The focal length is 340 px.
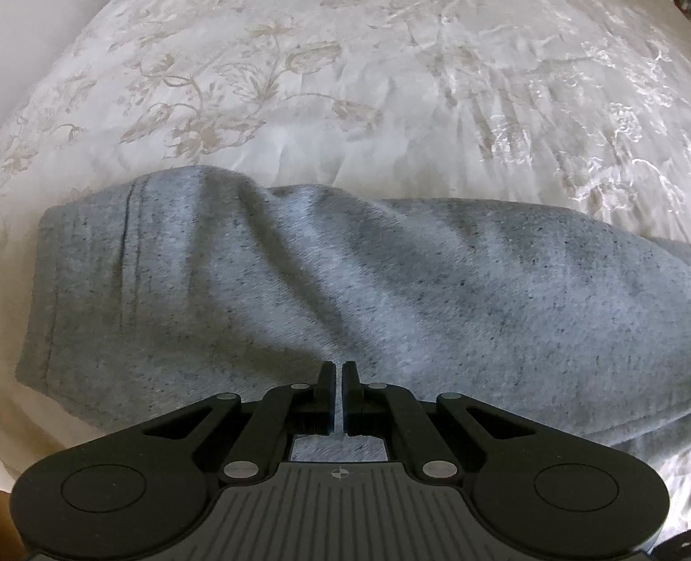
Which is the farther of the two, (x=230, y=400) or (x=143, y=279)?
(x=143, y=279)

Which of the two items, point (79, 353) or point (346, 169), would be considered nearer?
point (79, 353)

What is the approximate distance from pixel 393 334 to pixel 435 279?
34 mm

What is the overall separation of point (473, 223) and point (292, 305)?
10.1cm

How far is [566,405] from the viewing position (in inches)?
6.28

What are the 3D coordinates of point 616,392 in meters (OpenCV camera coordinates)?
(0.177, 0.070, 0.157)

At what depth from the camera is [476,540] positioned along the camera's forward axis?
39 mm

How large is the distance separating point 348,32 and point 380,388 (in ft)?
1.077

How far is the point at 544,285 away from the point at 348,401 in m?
0.126

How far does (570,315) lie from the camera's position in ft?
0.527

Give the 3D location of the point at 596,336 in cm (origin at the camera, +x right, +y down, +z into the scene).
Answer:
(15.5, 3.3, 16.3)

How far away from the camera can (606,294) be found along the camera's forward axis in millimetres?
161

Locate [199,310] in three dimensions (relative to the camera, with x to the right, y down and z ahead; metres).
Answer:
(-0.079, 0.016, 0.170)

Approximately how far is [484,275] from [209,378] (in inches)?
5.85

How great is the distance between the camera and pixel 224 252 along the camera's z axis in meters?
0.174

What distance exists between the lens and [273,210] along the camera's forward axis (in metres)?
0.168

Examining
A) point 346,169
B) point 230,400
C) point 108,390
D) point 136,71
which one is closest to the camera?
point 230,400

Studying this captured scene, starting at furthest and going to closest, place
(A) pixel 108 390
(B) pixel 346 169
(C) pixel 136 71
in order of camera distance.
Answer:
(C) pixel 136 71 → (B) pixel 346 169 → (A) pixel 108 390

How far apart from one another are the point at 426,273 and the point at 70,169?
35.3cm

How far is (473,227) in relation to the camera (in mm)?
160

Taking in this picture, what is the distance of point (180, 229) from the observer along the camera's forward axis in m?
0.176

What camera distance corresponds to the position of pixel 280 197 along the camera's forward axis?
170 millimetres
